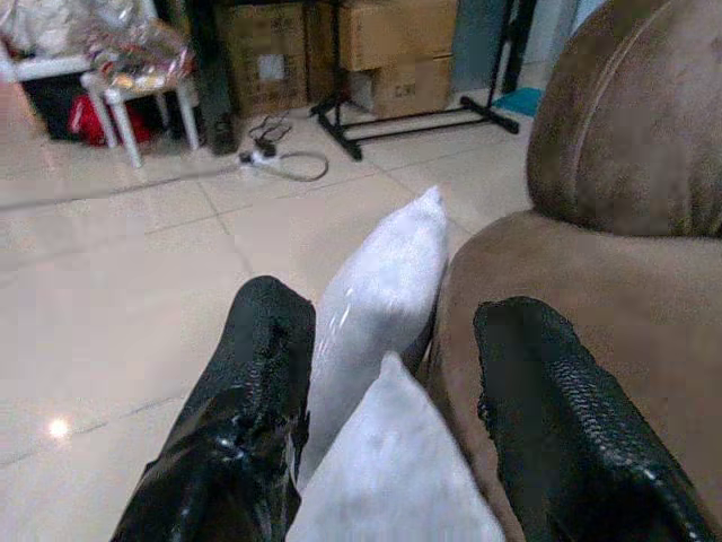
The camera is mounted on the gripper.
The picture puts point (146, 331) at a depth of 94 cm.
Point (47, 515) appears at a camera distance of 69 cm.
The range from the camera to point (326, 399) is 58 cm.
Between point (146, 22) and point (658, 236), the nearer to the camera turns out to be point (658, 236).
